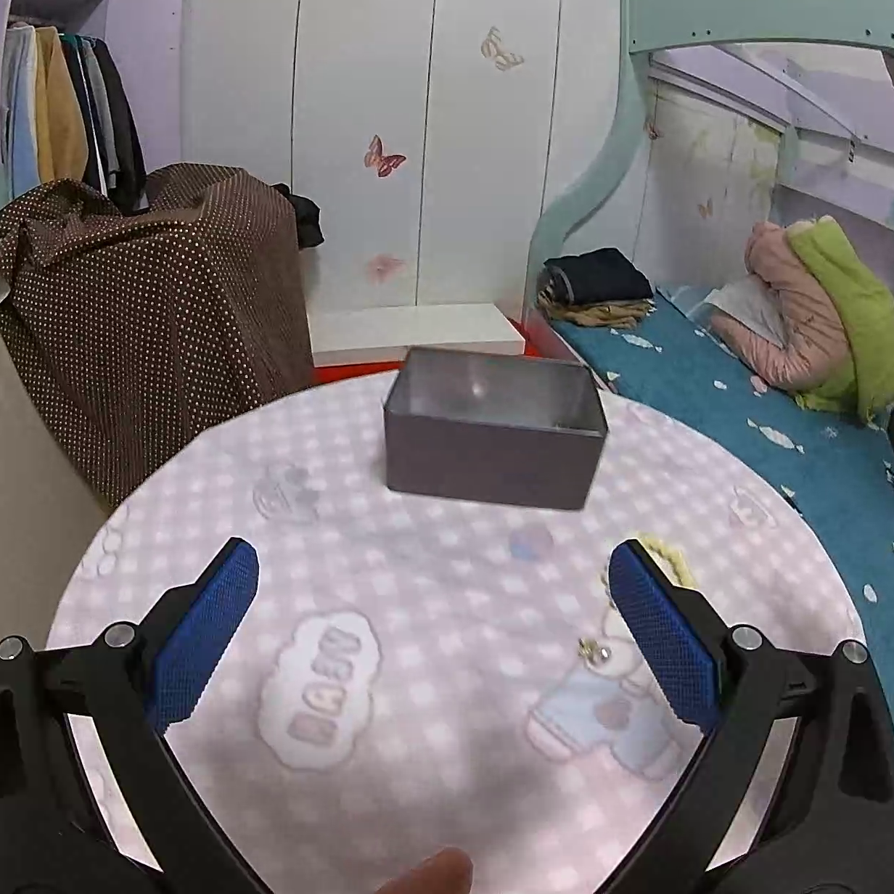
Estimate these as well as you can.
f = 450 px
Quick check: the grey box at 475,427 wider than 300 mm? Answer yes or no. no
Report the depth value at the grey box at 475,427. about 27.2 cm
